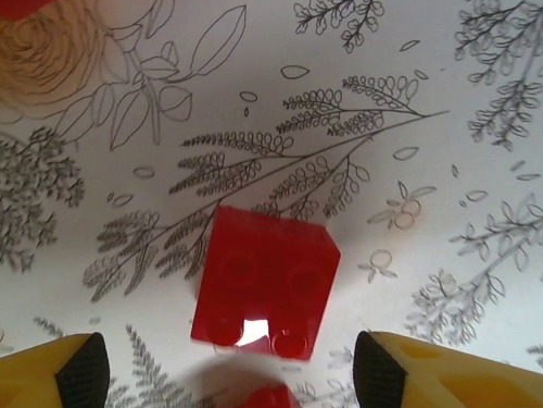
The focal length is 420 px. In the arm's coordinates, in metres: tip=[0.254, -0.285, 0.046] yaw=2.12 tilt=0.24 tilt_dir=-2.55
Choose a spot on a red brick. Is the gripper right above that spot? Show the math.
Red brick: at (267, 279)
Where the gripper would land: (230, 326)
Gap right in the picture ≈ 0.010 m
Gap up in the picture ≈ 0.012 m
Picture right, in the arm's axes = (cos(yaw), sin(yaw)) = (cos(2.12), sin(2.12)) = (-0.522, 0.853)
Picture up, in the arm's axes = (-sin(yaw), cos(yaw)) = (-0.853, -0.522)
Move = gap right * picture right + gap up * picture up = 0.010 * (-0.522, 0.853) + 0.012 * (-0.853, -0.522) = (-0.015, 0.002) m
Goal = tip + move = (0.254, -0.285) + (-0.015, 0.002) = (0.239, -0.283) m
Distance to move = sqrt((-0.015)^2 + 0.002^2) = 0.015 m
Lined up (within 0.02 m)? 0.015 < 0.02, so yes
